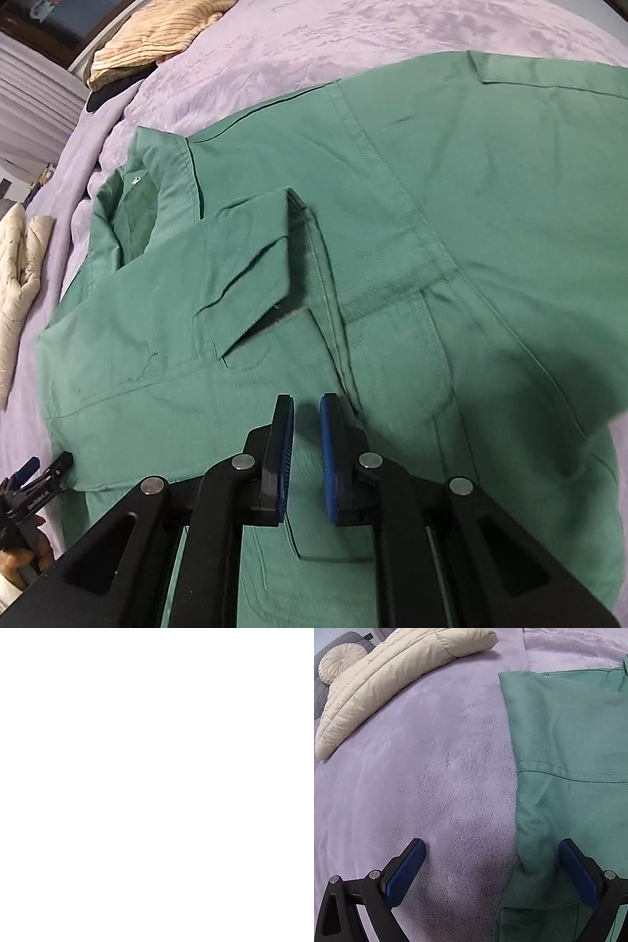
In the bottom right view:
Estimate the camera's range to the point at 590,708.
Answer: Approx. 118 millimeters
So how far away from us is the point at 468,746 in this picture?
Answer: Approx. 139 millimeters
Is the point at 546,890 more in the foreground than the point at 527,738? True or false?
Answer: True
Measure how far the plush lilac blanket at 426,770 and the point at 468,746 are from each other.
Answer: Approx. 42 millimeters
Which is nearer in depth, the point at 612,872 or the plush lilac blanket at 426,770?
Answer: The point at 612,872
How far away from the viewer does the point at 447,929 sit?
Answer: Approx. 87 millimeters
